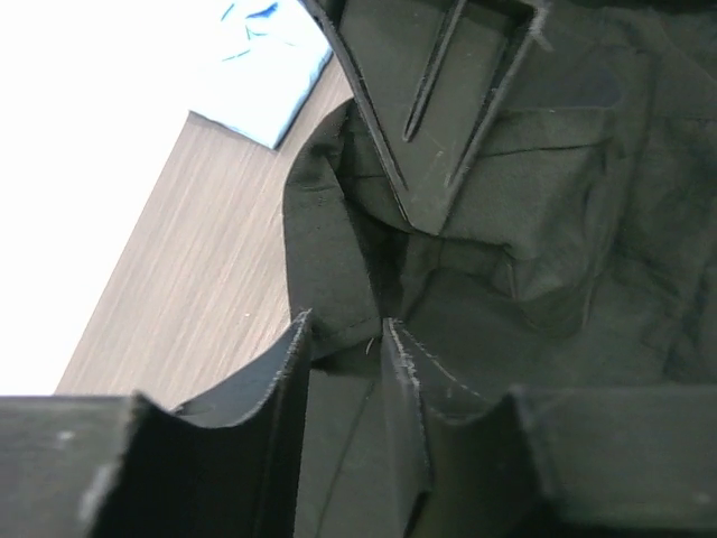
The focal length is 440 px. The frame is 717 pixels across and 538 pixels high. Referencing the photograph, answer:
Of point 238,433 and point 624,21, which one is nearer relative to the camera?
point 238,433

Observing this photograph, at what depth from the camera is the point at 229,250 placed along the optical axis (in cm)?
51.6

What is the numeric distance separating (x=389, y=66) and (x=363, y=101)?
0.54 inches

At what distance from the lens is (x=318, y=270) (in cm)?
15.7

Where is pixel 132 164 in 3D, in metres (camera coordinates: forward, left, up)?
(0.596, 0.310, 0.146)

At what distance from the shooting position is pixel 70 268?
58.0 cm

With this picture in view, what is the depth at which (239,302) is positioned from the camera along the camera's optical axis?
1.603 ft

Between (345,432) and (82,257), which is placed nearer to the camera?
(345,432)

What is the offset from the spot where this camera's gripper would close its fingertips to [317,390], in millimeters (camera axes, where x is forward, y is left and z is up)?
(261, 36, -93)

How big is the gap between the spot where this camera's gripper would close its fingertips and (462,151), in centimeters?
7.1

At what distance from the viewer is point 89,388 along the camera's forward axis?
57.7cm

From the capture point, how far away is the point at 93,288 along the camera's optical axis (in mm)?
615

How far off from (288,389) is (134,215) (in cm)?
62.2

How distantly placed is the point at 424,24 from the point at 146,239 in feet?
1.826

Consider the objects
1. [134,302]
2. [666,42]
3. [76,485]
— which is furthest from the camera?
[134,302]

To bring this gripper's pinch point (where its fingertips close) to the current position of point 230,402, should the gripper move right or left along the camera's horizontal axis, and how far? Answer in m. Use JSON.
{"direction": "left", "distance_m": 0.020}

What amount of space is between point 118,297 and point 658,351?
610 mm

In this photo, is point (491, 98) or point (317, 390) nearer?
point (491, 98)

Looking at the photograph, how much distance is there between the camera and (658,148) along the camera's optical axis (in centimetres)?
31.3

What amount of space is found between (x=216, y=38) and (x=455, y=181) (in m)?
0.529

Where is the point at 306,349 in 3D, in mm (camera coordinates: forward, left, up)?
(129, 16, -23)

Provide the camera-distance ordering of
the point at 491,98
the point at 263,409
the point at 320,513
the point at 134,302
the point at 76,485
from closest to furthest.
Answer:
1. the point at 76,485
2. the point at 263,409
3. the point at 491,98
4. the point at 320,513
5. the point at 134,302

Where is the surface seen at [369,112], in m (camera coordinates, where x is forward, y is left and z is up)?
(0.144, -0.003, 0.052)

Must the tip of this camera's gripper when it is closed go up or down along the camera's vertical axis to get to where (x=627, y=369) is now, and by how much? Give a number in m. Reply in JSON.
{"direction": "down", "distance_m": 0.049}

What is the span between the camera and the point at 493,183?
0.163 metres

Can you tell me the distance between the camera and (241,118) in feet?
1.730

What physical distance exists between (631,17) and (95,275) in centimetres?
67.4
